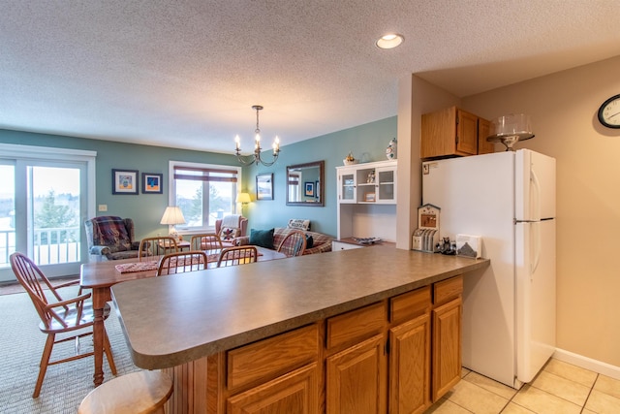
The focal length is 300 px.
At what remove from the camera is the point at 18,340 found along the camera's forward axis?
2.81 metres

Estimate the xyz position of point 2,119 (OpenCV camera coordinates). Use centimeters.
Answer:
(-424, -120, 408)

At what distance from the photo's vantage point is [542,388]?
211 cm

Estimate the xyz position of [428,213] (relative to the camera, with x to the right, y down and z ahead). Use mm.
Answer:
(1005, 57, 2504)

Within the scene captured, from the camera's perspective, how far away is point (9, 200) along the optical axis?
468 centimetres

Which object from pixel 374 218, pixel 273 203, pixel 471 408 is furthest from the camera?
pixel 273 203

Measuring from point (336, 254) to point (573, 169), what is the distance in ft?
6.71

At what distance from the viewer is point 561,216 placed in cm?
247

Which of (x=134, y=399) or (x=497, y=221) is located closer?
(x=134, y=399)

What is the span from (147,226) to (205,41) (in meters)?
4.92

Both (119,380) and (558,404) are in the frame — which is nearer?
(119,380)

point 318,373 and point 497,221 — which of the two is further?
point 497,221

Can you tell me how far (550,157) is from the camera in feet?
7.79

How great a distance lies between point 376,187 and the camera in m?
3.76

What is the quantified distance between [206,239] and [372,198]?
11.1 ft

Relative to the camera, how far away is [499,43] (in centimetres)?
199

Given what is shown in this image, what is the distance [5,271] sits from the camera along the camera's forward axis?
183 inches

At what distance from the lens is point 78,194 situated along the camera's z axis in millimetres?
5242

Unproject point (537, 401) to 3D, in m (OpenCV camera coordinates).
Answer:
(1.51, 1.30, 1.97)

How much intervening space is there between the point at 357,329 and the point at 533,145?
7.93 ft

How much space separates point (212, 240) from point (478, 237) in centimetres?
487

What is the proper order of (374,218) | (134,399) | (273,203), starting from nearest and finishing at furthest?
(134,399), (374,218), (273,203)

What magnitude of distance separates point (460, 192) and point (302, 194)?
338 centimetres
